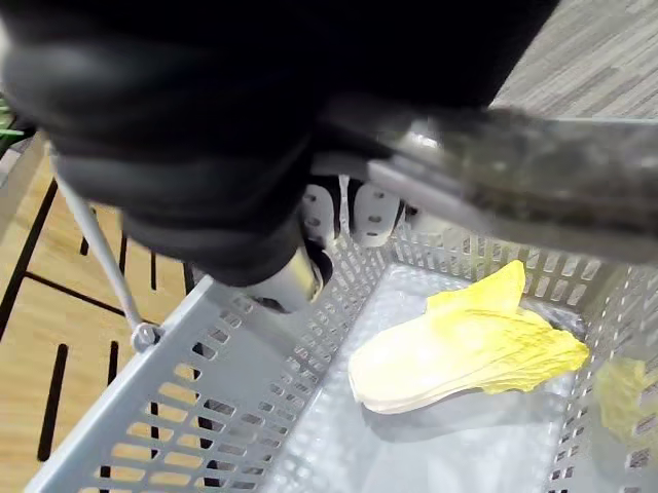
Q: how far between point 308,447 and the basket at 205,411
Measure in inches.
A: Close to 5.1 in.
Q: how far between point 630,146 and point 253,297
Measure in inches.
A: Close to 3.5 in.
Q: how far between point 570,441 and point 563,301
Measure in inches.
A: Close to 4.4 in.
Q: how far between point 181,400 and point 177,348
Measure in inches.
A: Close to 1.4 in.
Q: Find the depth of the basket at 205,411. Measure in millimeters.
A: Its depth is about 205 mm.
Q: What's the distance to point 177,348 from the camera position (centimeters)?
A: It's roughly 17.6 cm from the lens.
